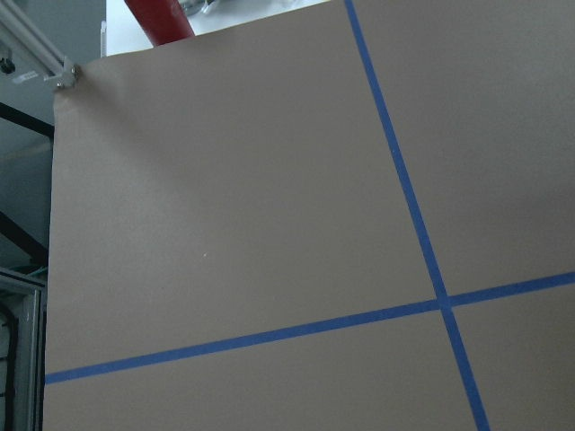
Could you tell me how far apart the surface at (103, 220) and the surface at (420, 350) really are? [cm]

35.2

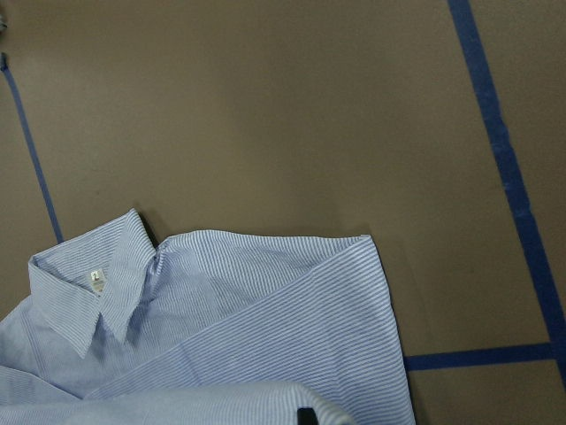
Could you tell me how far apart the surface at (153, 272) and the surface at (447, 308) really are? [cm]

23.0

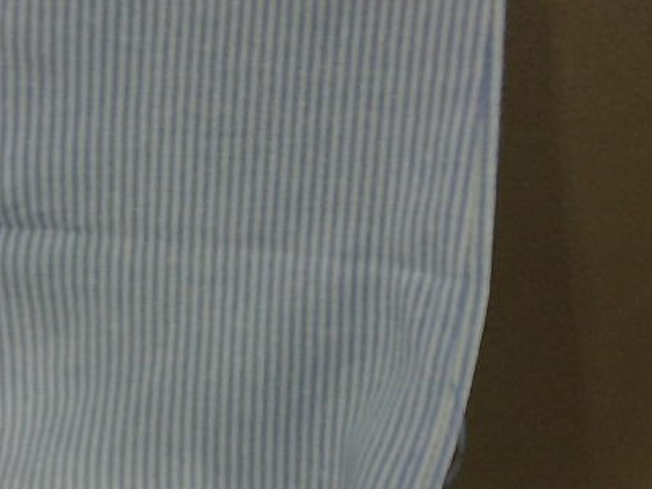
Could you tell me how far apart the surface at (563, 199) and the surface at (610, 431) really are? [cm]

5.1

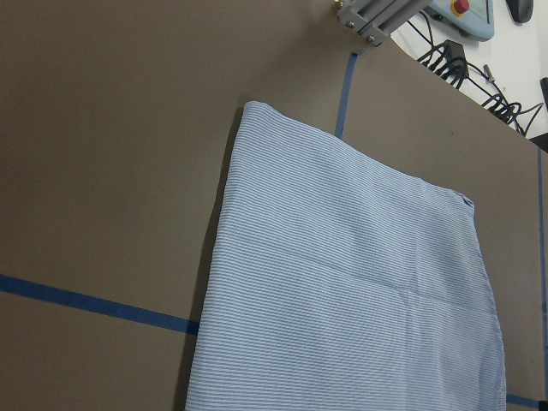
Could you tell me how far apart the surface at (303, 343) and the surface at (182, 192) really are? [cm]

16.8

